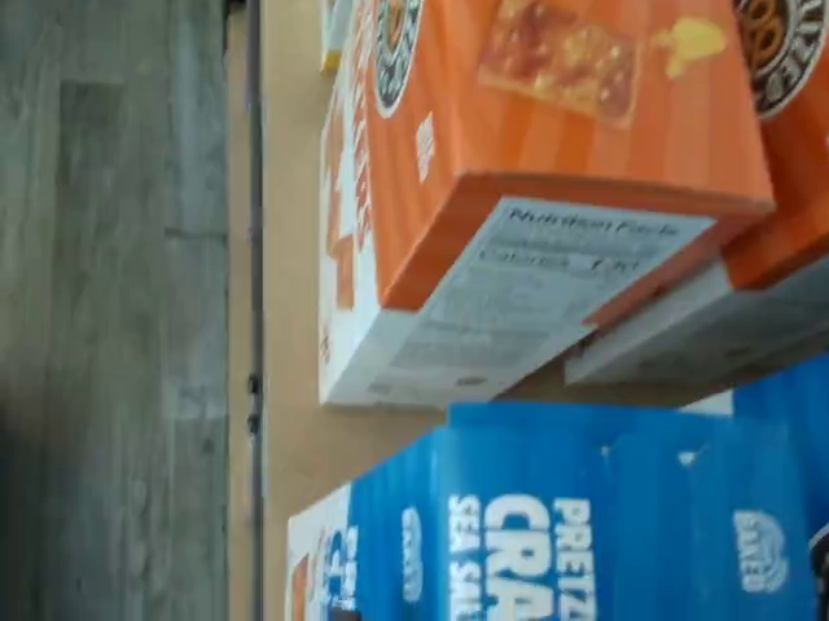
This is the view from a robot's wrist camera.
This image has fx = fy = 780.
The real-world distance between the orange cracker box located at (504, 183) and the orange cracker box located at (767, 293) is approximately 14.5 cm.
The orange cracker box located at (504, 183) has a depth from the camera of 15.3 cm.
